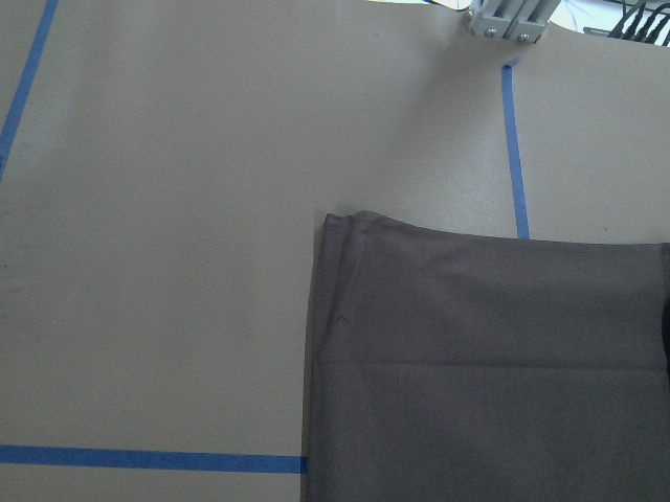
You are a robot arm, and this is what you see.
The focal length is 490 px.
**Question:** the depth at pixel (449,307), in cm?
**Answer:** 35.7 cm

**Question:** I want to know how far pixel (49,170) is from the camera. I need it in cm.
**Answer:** 35.3 cm

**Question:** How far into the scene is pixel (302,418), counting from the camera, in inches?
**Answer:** 12.4 in

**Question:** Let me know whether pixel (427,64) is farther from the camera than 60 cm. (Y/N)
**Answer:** N

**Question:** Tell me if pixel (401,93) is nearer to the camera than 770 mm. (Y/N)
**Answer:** Y

